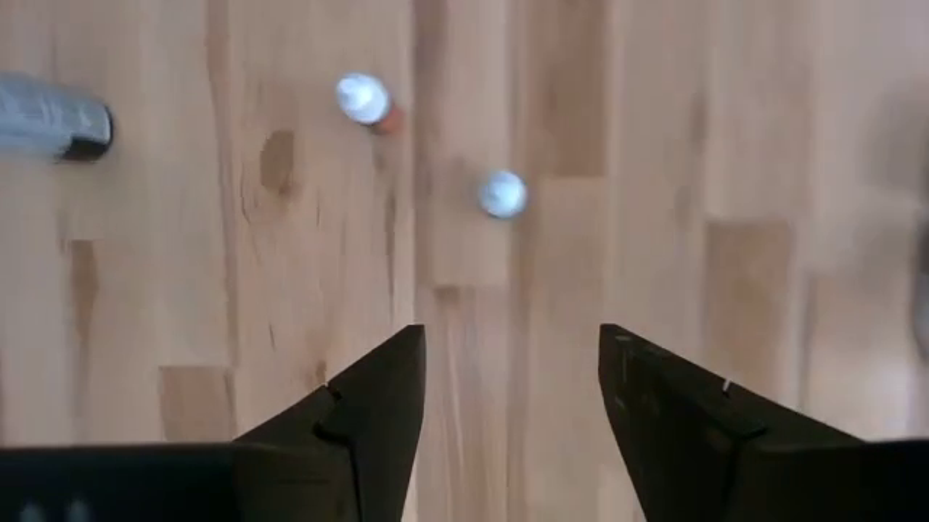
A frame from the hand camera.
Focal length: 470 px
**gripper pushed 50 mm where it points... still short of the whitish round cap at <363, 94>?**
Yes

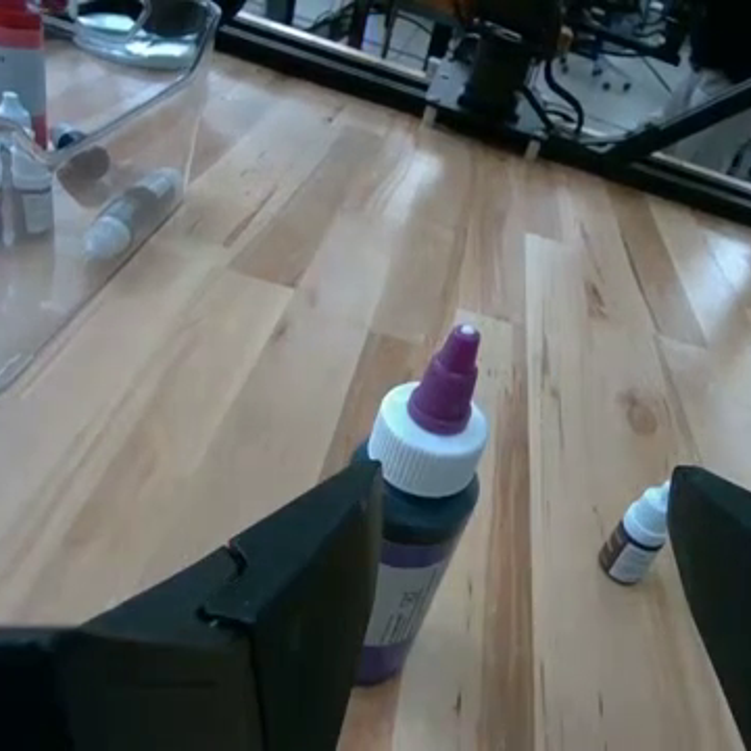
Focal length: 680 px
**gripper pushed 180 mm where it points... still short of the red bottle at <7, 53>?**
Yes

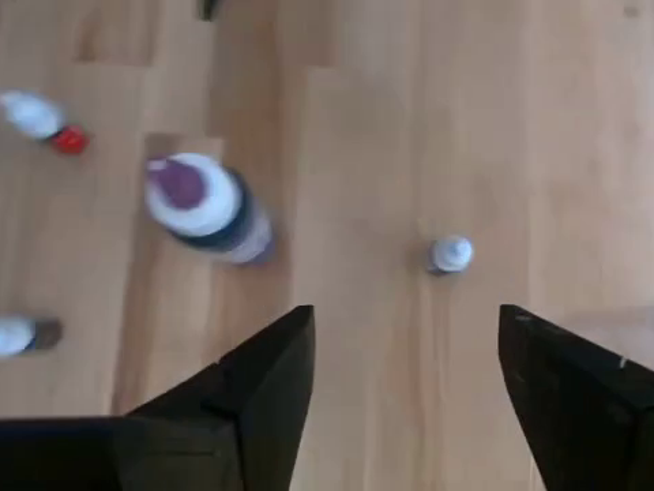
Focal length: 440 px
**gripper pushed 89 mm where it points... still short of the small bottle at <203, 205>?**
No

